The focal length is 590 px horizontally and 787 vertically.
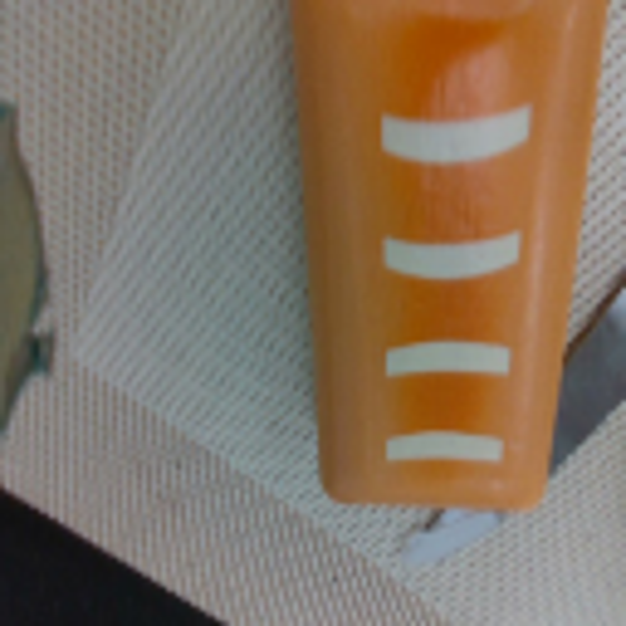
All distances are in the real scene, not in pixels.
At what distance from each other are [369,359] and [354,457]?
0.061 ft

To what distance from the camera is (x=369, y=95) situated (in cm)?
9.3

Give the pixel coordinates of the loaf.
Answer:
[447, 246]

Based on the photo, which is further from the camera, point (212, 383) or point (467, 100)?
point (212, 383)

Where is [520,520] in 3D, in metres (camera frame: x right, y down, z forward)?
(0.055, 0.040, 0.157)

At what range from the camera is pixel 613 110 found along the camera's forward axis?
11.5cm

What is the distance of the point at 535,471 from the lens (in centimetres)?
12.1

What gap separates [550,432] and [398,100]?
6.3 cm

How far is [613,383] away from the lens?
133mm

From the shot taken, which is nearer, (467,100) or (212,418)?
(467,100)

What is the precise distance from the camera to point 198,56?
0.349ft

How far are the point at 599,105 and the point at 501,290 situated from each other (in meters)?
0.036

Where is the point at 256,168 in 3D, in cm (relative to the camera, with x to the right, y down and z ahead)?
(-1.1, -2.2, 11.6)

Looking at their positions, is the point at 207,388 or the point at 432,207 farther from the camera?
the point at 207,388

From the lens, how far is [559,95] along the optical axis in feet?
0.303

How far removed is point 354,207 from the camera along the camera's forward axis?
102 millimetres

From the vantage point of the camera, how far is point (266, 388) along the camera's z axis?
0.141 m

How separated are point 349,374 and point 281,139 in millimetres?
36
